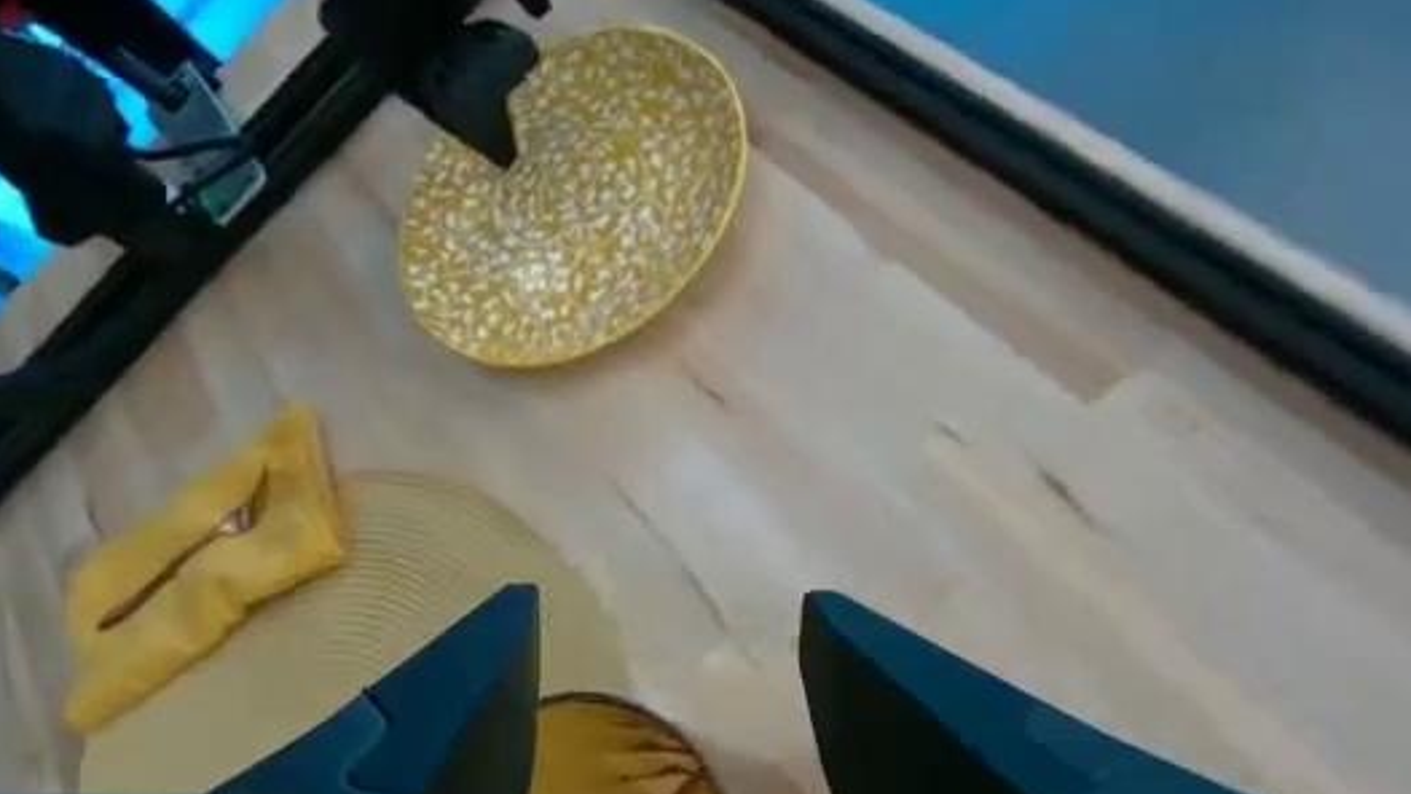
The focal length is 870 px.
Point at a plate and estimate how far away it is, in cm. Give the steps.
Pixel: (556, 245)
Edge pixels: (425, 329), (728, 77)
Apparent span = √((728 - 425)² + (329 - 77)²) = 394 px
Real span ≈ 21.6 cm
Distance from the camera = focal length · real span / apparent span = 870 · 21.6 / 394 = 47.7 cm
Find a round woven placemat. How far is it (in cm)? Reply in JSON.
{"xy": [443, 545], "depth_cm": 47.0}
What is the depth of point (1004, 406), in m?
0.369
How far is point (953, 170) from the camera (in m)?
0.411
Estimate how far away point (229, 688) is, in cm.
50.2
